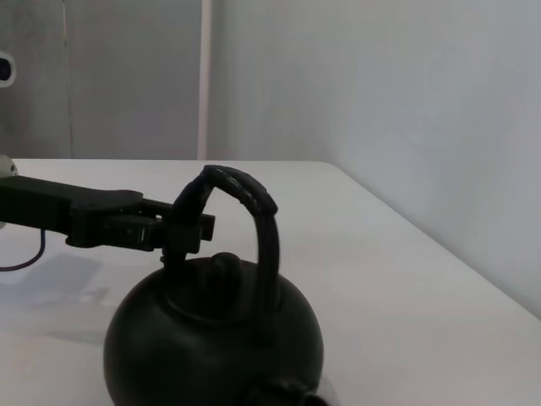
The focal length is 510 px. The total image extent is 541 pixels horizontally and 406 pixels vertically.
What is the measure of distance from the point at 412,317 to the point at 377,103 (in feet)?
1.10

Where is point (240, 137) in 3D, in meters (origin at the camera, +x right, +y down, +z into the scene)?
(-0.083, -0.155, 1.183)

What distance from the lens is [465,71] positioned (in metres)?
0.54

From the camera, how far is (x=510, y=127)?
491 mm

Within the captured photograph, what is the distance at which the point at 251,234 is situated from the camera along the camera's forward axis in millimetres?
565

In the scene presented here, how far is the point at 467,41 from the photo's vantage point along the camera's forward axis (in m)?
0.53

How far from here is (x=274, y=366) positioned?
0.27 m

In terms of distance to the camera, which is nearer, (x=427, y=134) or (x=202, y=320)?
(x=202, y=320)

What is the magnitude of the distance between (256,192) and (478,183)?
0.35 m

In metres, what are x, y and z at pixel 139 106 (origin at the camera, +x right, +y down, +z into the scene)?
(-0.347, -0.249, 1.303)

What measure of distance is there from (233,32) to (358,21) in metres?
0.51

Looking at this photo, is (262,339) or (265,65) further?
(265,65)

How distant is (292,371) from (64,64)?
119.3 cm

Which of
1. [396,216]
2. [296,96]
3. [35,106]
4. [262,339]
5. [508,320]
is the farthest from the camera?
[35,106]

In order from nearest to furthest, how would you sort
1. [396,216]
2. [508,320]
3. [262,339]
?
[262,339]
[508,320]
[396,216]

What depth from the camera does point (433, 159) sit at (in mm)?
596

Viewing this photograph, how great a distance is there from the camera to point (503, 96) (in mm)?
496

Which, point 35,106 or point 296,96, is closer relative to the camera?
point 296,96

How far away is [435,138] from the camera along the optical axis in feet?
1.93

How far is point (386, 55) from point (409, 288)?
32.0 cm

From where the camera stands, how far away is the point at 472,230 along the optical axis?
550 mm

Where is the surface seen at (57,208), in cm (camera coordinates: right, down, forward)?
(-14.6, 0.3, 34.4)

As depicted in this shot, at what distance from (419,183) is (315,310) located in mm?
258
